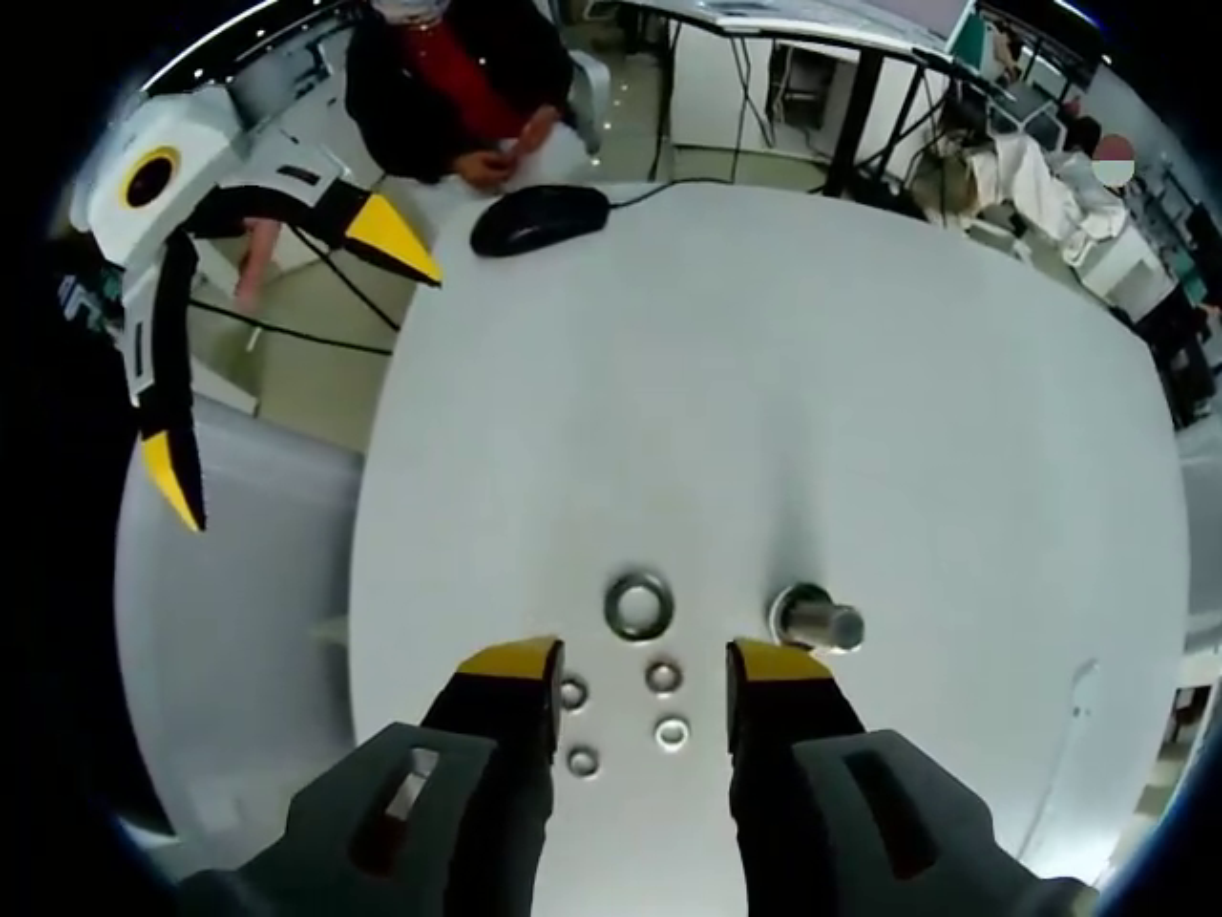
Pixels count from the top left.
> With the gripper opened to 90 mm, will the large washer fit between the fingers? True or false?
true
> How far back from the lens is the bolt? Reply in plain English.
138 mm, roughly.
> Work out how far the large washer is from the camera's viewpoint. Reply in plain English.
Close to 196 mm.
